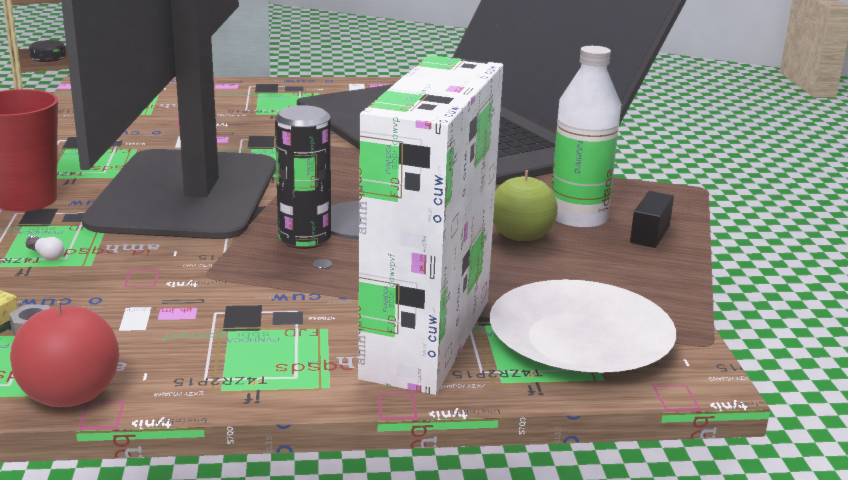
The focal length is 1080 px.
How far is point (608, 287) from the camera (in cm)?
97.4
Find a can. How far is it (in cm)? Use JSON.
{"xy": [303, 176], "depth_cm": 103.2}
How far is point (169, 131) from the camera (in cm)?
136.4
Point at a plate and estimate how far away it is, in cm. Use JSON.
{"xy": [583, 326], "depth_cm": 93.9}
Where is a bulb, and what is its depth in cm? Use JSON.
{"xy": [46, 247], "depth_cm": 101.6}
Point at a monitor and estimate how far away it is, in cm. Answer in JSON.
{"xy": [123, 84], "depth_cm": 93.8}
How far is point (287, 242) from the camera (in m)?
1.07
